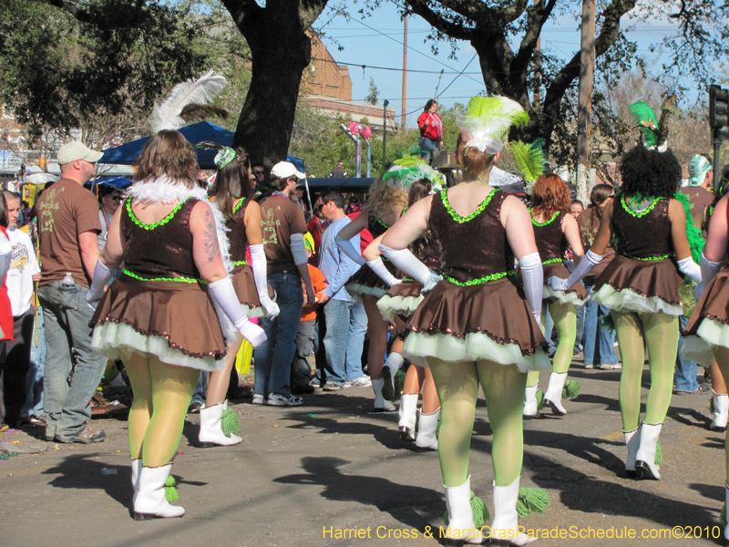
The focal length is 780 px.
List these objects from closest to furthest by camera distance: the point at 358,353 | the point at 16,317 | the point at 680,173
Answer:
the point at 680,173, the point at 16,317, the point at 358,353

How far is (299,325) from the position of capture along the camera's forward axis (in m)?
8.38

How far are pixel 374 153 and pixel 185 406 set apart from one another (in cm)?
5634

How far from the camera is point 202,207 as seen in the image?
392 cm

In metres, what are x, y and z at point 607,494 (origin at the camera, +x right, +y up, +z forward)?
(1.43, -1.30, 4.61)

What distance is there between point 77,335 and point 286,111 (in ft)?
21.2

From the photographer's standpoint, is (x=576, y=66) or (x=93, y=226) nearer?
(x=93, y=226)

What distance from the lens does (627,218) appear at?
5.14 metres

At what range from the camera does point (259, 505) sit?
4.28 meters

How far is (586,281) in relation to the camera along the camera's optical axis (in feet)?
32.9

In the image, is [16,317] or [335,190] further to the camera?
[335,190]

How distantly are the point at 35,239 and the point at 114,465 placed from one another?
134 inches

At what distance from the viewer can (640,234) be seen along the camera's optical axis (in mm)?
5137

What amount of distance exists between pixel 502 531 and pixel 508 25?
16.3 meters

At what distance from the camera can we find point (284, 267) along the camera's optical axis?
287 inches

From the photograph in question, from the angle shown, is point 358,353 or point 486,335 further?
point 358,353

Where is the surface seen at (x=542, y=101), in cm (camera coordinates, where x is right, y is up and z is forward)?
(449, 433, 1972)

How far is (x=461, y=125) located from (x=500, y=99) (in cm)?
28

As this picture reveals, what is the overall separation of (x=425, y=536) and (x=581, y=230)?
6.50m

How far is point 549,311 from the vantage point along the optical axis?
6922 millimetres

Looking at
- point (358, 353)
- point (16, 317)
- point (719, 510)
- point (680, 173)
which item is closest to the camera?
point (719, 510)

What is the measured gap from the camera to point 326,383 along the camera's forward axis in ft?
28.3

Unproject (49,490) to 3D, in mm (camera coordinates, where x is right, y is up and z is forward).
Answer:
(-1832, -1265, 4551)
